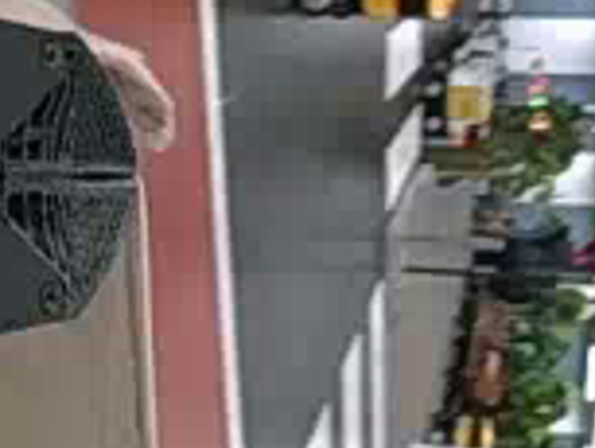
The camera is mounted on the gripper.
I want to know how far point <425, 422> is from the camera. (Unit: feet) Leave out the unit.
33.7

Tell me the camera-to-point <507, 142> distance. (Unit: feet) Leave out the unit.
30.1

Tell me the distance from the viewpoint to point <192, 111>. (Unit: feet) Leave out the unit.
9.8

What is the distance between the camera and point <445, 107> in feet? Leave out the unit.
30.4

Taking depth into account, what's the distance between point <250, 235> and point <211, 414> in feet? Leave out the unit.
2.5

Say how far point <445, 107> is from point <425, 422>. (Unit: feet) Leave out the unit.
12.6

